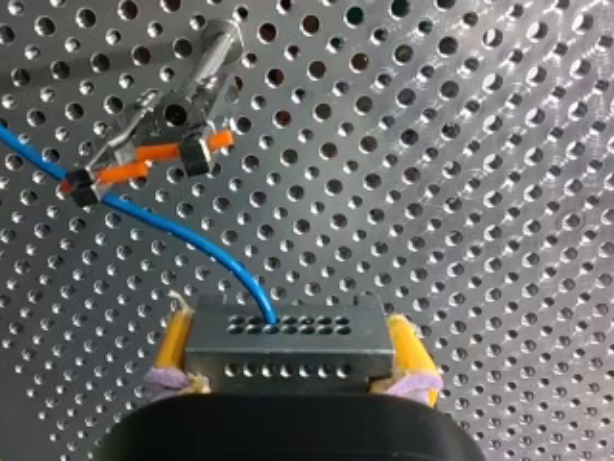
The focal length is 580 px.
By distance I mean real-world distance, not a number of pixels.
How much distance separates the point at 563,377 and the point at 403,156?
0.591ft

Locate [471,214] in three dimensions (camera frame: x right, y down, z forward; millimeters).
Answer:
(87, -9, 311)

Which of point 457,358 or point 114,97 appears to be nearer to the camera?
point 114,97

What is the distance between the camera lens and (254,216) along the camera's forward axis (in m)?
0.31

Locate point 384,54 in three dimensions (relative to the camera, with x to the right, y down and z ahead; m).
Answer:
(0.036, -0.081, 0.272)

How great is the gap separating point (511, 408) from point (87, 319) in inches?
10.71

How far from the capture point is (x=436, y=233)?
0.31m

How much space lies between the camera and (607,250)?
12.73 inches

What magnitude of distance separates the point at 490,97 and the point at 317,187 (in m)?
0.09

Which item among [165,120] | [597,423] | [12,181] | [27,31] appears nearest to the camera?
[165,120]

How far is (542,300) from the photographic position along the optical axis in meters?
0.34

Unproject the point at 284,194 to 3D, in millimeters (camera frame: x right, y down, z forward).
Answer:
(-12, -19, 303)

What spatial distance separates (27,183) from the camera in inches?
11.74

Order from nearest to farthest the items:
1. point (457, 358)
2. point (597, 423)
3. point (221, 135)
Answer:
point (221, 135), point (457, 358), point (597, 423)

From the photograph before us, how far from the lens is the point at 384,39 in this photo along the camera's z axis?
0.27 metres

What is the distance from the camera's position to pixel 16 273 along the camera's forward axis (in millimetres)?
323

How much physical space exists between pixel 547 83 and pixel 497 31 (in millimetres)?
35

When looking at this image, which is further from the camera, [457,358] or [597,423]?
[597,423]

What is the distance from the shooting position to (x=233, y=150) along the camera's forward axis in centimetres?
29.2

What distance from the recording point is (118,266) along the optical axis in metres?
0.32

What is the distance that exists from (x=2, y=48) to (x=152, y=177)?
3.52 inches

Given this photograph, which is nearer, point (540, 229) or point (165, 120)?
point (165, 120)

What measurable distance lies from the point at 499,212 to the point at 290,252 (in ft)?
0.37
